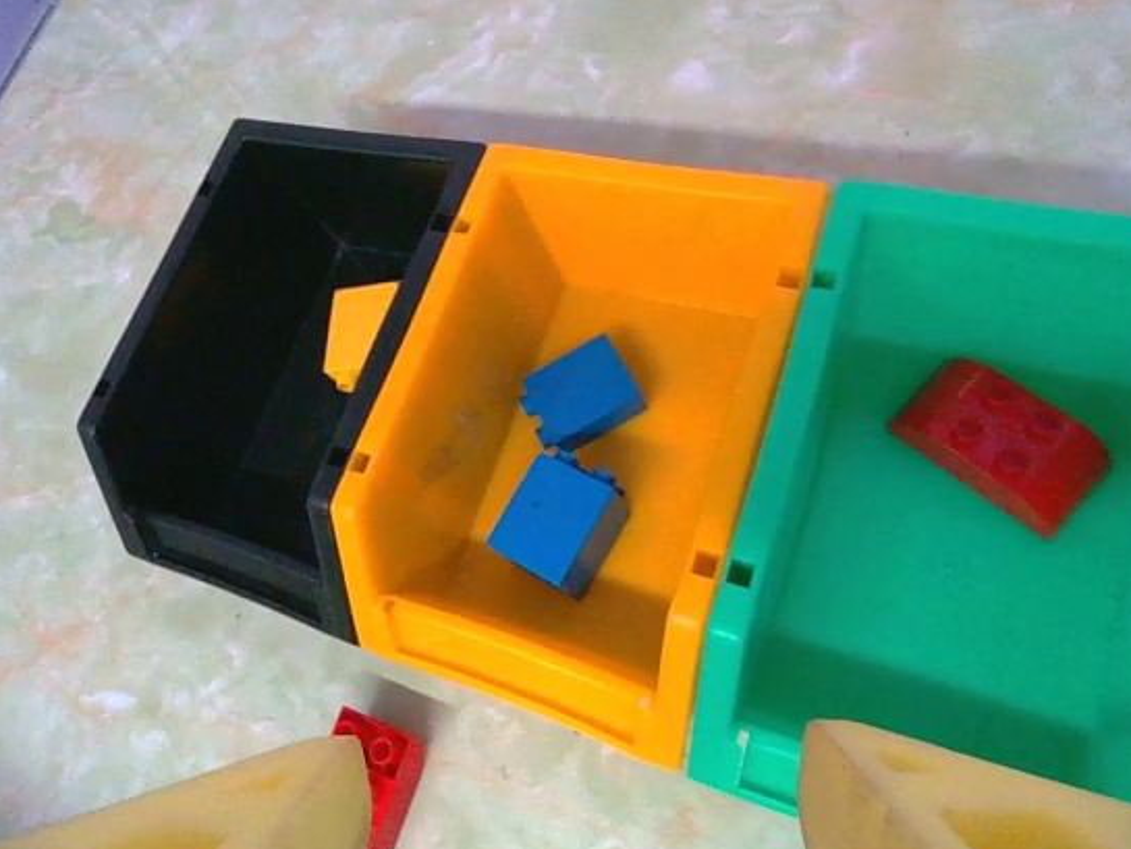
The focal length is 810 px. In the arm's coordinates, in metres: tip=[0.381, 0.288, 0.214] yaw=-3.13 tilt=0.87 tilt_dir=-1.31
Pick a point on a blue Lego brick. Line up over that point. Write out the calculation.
Blue Lego brick: pixel (582, 395)
Spot straight below the gripper: (738, 778)
Offset right in the image ≈ -0.047 m
Offset up in the image ≈ 0.138 m
Image right, in the arm's axes = (cos(yaw), sin(yaw)) = (cos(-3.13), sin(-3.13)) = (-1.000, -0.012)
Image up, in the arm's axes = (-sin(yaw), cos(yaw)) = (0.012, -1.000)
Move = offset right × image right + offset up × image up = -0.047 × (-1.000, -0.012) + 0.138 × (0.012, -1.000) = (0.049, -0.137) m
Goal = tip + move = (0.381, 0.288) + (0.049, -0.137) = (0.430, 0.151) m
Length of the move = √(0.049² + (-0.137)²) = 0.145 m
Already lined up (within 0.02 m)? 0.145 ≥ 0.02, so no
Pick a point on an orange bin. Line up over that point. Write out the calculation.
Orange bin: pixel (681, 262)
Spot straight below the gripper: (738, 778)
Offset right in the image ≈ -0.002 m
Offset up in the image ≈ 0.176 m
Image right, in the arm's axes = (cos(yaw), sin(yaw)) = (cos(-3.13), sin(-3.13)) = (-1.000, -0.012)
Image up, in the arm's axes = (-sin(yaw), cos(yaw)) = (0.012, -1.000)
Move = offset right × image right + offset up × image up = -0.002 × (-1.000, -0.012) + 0.176 × (0.012, -1.000) = (0.004, -0.176) m
Goal = tip + move = (0.381, 0.288) + (0.004, -0.176) = (0.385, 0.112) m
Length of the move = √(0.004² + (-0.176)²) = 0.176 m
Already lined up (within 0.02 m)? 0.176 ≥ 0.02, so no
